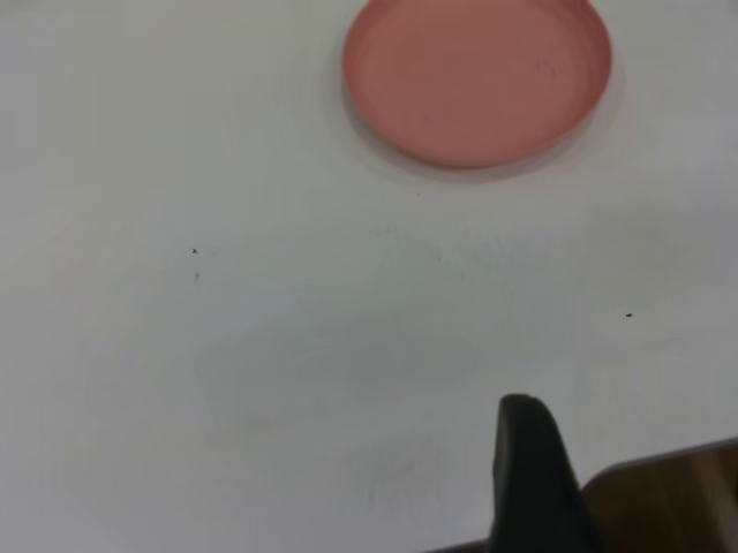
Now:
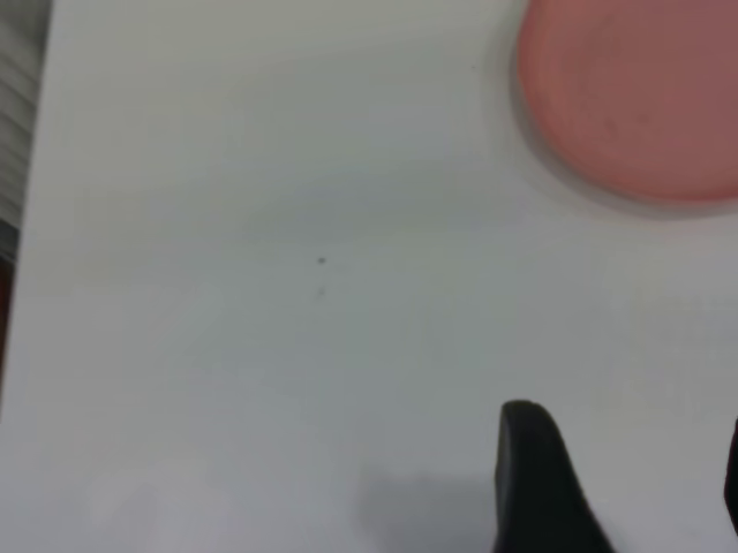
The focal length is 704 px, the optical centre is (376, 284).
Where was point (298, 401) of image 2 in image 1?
[178, 372]
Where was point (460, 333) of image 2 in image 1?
[322, 291]
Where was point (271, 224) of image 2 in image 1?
[143, 227]
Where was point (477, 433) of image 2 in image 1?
[345, 370]
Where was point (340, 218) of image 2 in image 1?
[206, 215]
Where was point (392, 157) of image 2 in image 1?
[248, 162]
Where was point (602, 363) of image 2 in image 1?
[443, 296]
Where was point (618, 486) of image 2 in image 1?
[469, 392]
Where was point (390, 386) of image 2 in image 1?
[263, 345]
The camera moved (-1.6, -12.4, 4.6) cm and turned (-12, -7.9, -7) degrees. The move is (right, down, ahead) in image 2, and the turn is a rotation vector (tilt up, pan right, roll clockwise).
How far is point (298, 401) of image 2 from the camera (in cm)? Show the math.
Match in image 1: (178, 372)
Lens distortion: small
Corrected for the turn = (178, 372) rotated by (12, 7.9, 7) degrees = (280, 205)
Disparity in y = 205 − 401 = -196 px
Pixels from centre = 205 − 284 = -79 px
Depth = (focal length × move down − pixels from centre × move ahead) ÷ disparity = (704 × (-12.4) − (-79) × 4.6) ÷ (-196) = (-8729.6 − (-363.4)) ÷ (-196) = -8366.2 ÷ (-196) = 42.7 cm
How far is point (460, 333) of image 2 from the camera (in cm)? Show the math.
Match in image 1: (322, 291)
Lens distortion: small
Corrected for the turn = (322, 291) rotated by (12, 7.9, 7) degrees = (428, 141)
Disparity in y = 141 − 333 = -192 px
Pixels from centre = 141 − 284 = -143 px
Depth = (focal length × move down − pixels from centre × move ahead) ÷ disparity = (704 × (-12.4) − (-143) × 4.6) ÷ (-192) = (-8729.6 − (-657.8)) ÷ (-192) = -8071.8 ÷ (-192) = 42.0 cm
